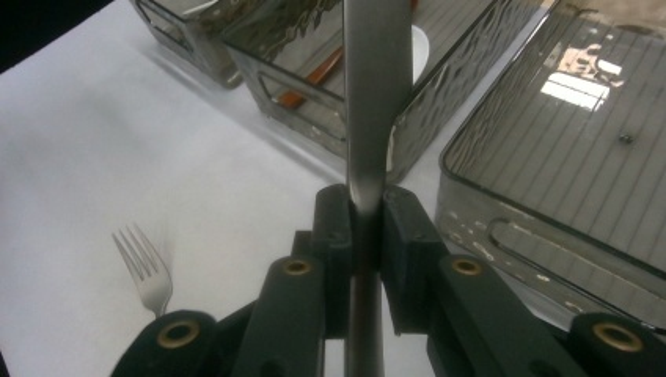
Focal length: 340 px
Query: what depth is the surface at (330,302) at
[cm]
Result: 7.0 cm.
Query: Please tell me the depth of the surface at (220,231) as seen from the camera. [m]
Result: 0.257 m.
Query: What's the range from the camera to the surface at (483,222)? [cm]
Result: 17.6 cm.
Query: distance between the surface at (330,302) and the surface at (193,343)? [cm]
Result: 2.7 cm.
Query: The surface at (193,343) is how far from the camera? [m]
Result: 0.053 m.
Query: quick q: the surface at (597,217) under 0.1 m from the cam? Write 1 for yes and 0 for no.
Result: 0
